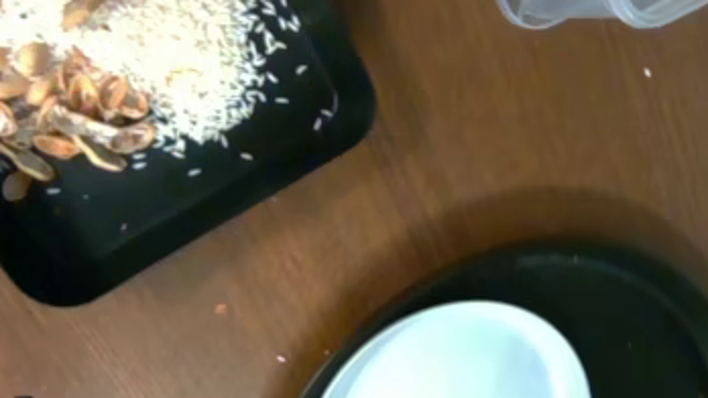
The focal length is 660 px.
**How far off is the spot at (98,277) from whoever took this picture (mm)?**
Depth: 336 millimeters.

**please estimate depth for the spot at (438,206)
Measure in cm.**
38.6 centimeters or so.

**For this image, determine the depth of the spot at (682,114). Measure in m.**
0.422 meters from the camera.

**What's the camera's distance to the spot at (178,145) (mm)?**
Around 335 millimeters.

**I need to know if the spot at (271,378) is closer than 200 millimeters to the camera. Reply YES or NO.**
NO

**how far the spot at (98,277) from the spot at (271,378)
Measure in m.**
0.110 meters

